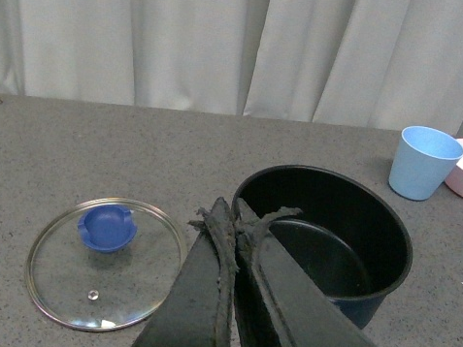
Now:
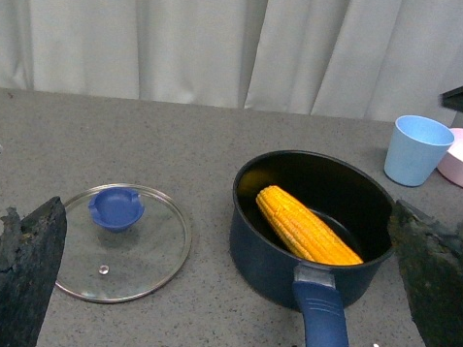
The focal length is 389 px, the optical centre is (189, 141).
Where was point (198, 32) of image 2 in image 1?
[196, 36]
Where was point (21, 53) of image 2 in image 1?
[12, 57]
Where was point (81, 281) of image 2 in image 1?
[69, 307]
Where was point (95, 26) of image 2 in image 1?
[88, 30]
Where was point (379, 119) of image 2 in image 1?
[382, 127]
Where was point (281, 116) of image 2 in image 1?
[281, 124]
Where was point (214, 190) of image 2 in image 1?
[212, 204]
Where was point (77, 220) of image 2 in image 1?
[66, 238]
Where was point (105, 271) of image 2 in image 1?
[94, 297]
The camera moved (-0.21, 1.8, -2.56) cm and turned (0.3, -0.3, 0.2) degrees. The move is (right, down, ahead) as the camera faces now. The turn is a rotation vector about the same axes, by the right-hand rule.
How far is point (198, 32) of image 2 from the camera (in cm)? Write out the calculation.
Same point in image 1: (196, 36)
Lens distortion: small
Corrected for the turn = (196, 36) rotated by (-0.3, 0.3, -0.2) degrees = (198, 38)
Shift in y = 38 − 32 = 6 px, too small to triangulate
Depth by eye ≈ 64.6 cm
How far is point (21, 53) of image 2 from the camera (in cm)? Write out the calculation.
Same point in image 1: (12, 57)
Lens distortion: small
Corrected for the turn = (12, 57) rotated by (-0.3, 0.3, -0.2) degrees = (14, 60)
Shift in x = 14 − 21 = -7 px, too small to triangulate
Depth by eye ≈ 71.9 cm
